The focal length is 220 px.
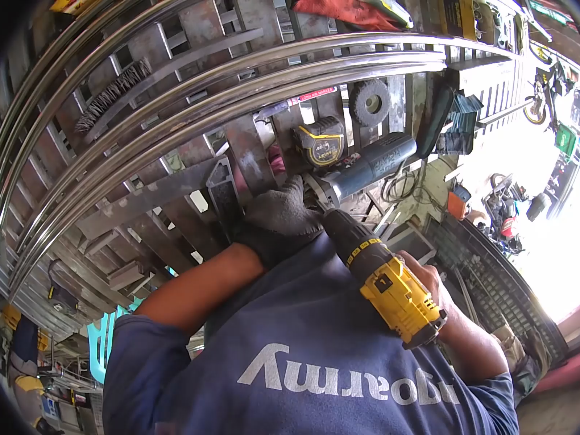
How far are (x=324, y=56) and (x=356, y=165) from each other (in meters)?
0.19

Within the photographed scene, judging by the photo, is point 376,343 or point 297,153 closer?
point 376,343

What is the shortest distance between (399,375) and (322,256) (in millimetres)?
186

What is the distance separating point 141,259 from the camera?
0.37 metres

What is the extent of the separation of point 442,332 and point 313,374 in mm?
193

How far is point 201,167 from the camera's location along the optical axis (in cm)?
31.4

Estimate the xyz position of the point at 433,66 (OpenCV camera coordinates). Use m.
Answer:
(0.281, -0.308, 0.299)

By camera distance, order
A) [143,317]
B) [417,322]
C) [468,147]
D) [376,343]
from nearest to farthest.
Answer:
[417,322] < [376,343] < [143,317] < [468,147]

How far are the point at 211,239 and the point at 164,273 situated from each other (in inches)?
5.92

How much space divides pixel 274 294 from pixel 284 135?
0.24 m

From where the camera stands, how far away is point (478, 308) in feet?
5.36

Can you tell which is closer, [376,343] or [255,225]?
[376,343]

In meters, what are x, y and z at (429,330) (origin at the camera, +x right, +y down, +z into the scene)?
(0.127, 0.104, 0.156)

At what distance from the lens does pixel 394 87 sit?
1.118 feet

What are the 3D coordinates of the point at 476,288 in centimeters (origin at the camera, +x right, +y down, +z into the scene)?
(213.3, 81.7, 180.2)

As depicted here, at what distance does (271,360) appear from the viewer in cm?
16.5

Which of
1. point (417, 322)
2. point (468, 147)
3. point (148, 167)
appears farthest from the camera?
point (468, 147)

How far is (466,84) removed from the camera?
151.6 centimetres

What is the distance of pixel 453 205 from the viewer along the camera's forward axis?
175.1cm

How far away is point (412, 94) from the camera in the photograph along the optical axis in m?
0.36

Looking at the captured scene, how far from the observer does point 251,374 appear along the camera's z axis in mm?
152

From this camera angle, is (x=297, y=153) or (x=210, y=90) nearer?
(x=210, y=90)

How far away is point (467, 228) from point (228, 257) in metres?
2.38
